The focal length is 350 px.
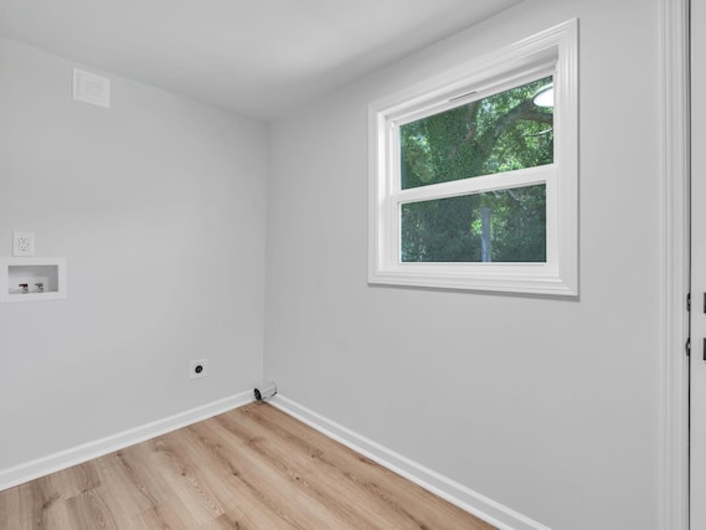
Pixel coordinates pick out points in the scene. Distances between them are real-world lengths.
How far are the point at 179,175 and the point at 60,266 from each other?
89 centimetres

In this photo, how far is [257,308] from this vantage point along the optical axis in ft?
9.39

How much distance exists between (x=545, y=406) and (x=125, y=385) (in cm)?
236

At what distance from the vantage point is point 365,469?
1947 mm

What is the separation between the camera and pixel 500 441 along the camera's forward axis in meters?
1.56

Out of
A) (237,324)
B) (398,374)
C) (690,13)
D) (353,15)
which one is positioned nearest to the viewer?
(690,13)

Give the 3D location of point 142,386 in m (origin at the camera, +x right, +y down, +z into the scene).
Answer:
(-1.37, 0.79, 2.26)

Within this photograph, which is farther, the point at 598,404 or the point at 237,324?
the point at 237,324

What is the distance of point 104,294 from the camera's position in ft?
6.87

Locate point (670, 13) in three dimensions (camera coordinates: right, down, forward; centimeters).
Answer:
(104, -82, 113)

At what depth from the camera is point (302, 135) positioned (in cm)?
256

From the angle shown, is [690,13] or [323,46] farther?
[323,46]

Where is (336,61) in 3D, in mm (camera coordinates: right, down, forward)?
(-92, -1165, 1989)

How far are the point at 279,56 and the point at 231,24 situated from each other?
0.32 m

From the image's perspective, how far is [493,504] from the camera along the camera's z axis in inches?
61.6

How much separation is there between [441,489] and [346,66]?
93.0 inches

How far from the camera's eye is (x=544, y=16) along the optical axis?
143cm

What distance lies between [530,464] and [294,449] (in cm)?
133

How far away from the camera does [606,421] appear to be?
1289 mm

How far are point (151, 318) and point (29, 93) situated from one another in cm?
139

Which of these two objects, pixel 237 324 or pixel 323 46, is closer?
pixel 323 46

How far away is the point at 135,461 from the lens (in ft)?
6.58

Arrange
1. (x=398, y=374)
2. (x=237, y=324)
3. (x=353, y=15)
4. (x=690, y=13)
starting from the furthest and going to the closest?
(x=237, y=324) > (x=398, y=374) > (x=353, y=15) > (x=690, y=13)
